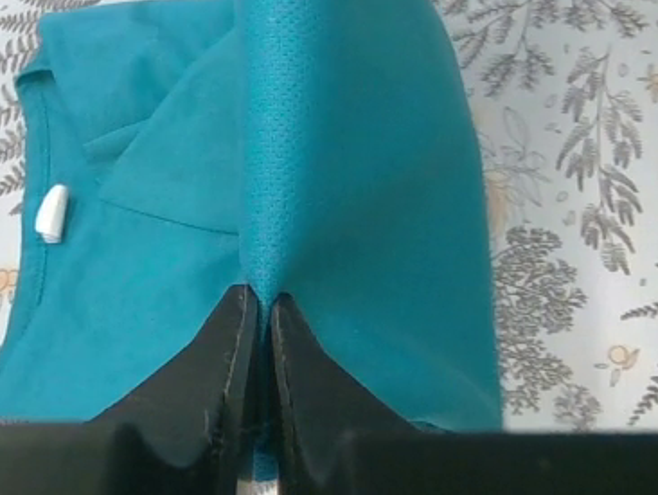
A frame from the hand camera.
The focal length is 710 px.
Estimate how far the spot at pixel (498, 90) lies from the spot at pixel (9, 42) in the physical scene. 26.3 centimeters
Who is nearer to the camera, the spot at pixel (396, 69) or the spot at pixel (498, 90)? The spot at pixel (396, 69)
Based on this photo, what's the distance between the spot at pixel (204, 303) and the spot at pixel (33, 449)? 28.0 centimeters
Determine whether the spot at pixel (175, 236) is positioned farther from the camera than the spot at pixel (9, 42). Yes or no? No
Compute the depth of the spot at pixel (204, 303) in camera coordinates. 30.8 centimeters
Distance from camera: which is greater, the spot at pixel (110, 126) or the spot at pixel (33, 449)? The spot at pixel (110, 126)
